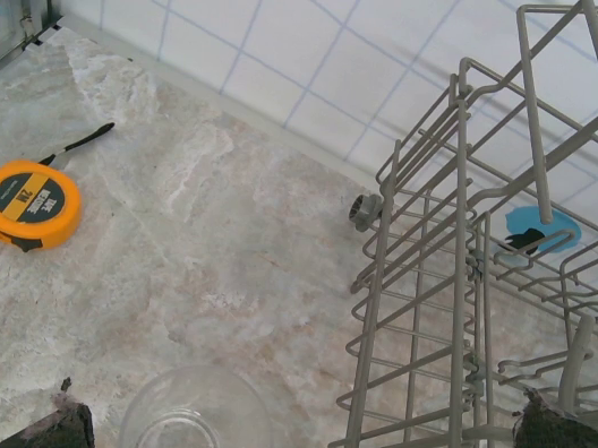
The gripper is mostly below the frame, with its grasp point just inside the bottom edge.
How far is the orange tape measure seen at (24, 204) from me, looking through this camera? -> Approx. 0.288 m.
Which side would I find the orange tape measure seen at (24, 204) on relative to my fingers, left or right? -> Left.
